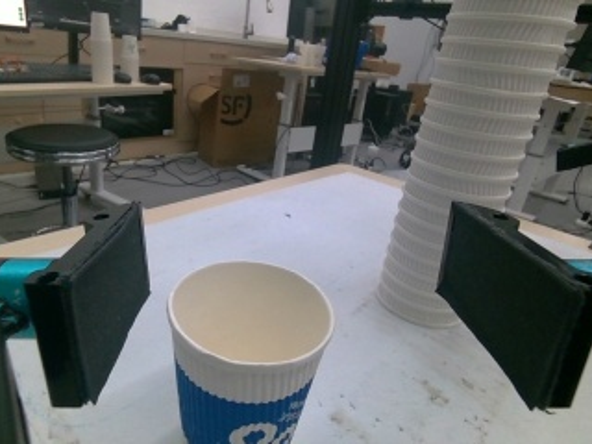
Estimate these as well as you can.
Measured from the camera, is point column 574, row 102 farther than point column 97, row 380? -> Yes
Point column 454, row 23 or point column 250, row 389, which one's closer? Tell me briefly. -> Should be point column 250, row 389.
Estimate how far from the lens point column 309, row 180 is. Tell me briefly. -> Roughly 0.708 m.
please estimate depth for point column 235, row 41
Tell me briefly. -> Estimated at 2.909 m.
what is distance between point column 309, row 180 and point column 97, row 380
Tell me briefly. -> Around 0.643 m, point to point.
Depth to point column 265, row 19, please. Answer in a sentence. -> It's 3.512 m away.
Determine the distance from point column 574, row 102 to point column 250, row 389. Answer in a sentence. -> The distance is about 2.784 m.
